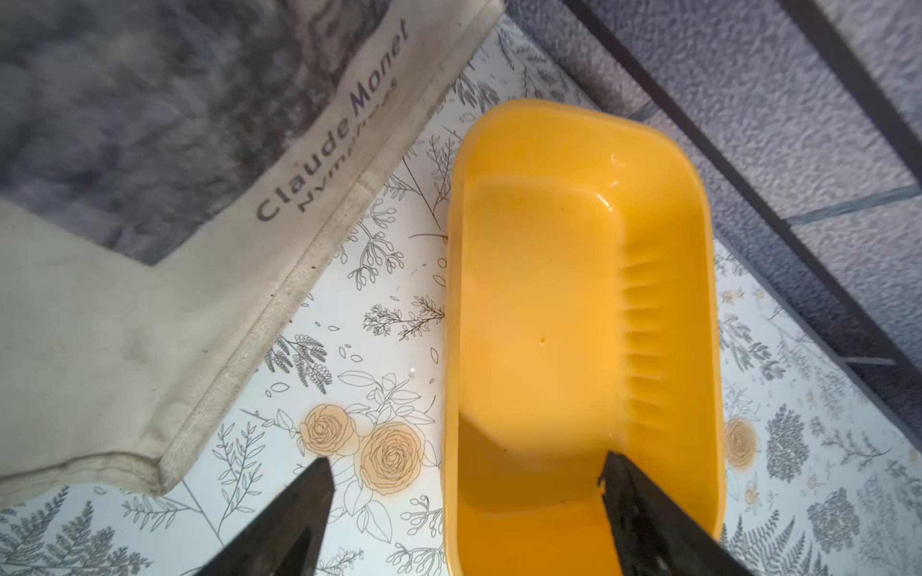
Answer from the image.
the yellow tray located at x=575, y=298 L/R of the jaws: right
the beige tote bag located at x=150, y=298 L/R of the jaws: left
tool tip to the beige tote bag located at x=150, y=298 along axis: 3.1cm
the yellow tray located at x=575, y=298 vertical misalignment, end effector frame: down: 3.2cm
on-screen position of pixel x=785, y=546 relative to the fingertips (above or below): below
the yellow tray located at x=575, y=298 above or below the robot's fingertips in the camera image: above
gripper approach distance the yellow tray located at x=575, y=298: 15.5cm
